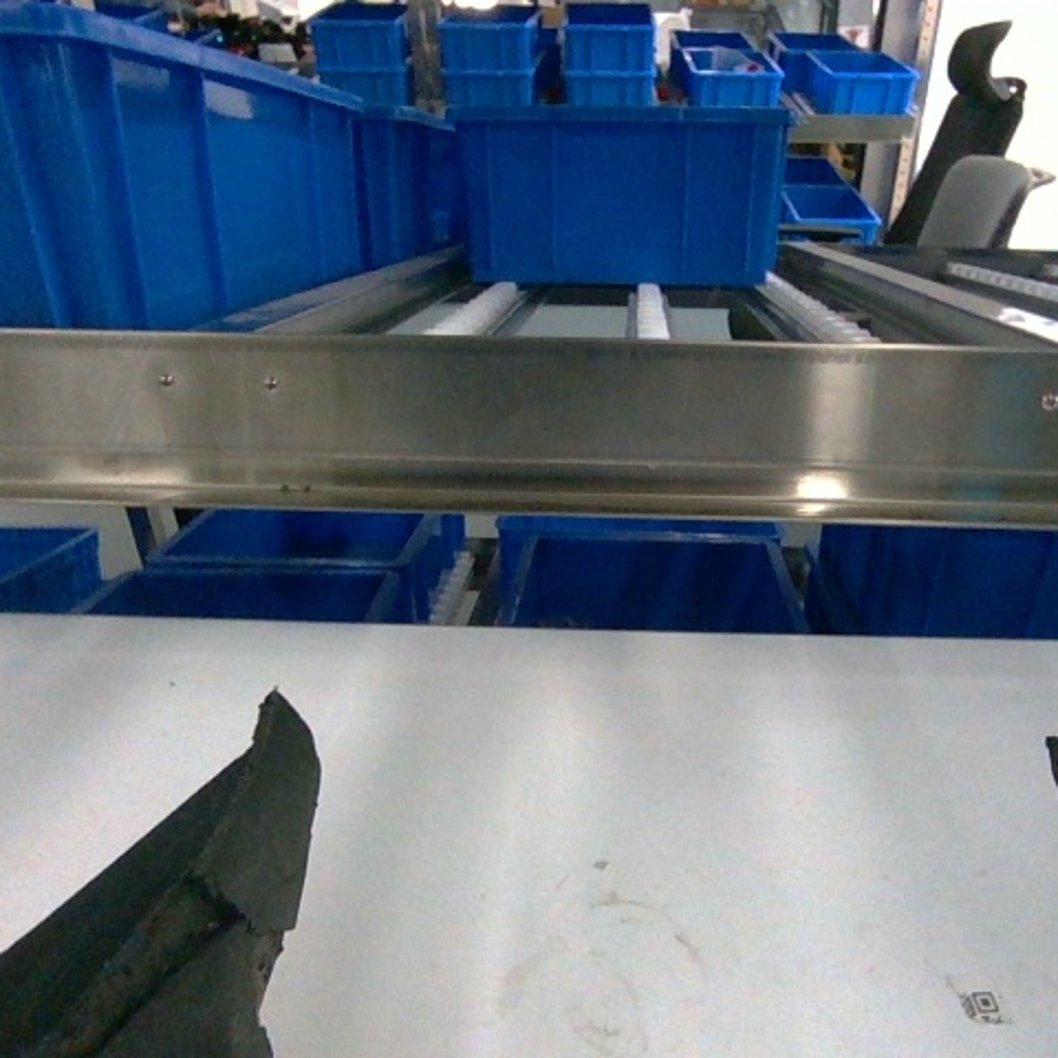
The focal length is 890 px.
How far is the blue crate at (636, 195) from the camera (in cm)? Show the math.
True size ~ 31.5 cm
Edges: (467, 193), (780, 197)
Apparent size = sqrt((780 - 467)**2 + (197 - 193)**2) = 313 px
Depth = focal length * true size / apparent size = 890 * 31.5 / 313 = 89.6 cm
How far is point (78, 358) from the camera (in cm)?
46.3
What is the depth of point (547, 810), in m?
0.43
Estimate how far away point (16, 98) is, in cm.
43.2
